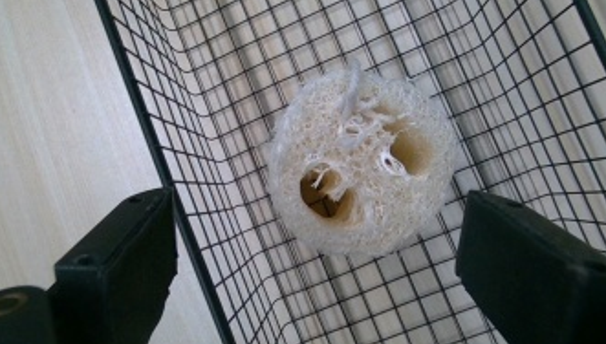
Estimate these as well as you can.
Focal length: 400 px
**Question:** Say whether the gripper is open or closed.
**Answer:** It is open.

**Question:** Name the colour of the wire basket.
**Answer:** The wire basket is black.

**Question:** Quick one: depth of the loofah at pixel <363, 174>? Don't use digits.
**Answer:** One hundred thirty-two millimetres.

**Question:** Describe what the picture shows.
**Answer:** A pale, fibrous loofah slice with holes in it lies in a wire mesh basket between the two dark jaws of a gripper.

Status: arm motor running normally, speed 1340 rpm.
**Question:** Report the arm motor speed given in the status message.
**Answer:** 1340 rpm

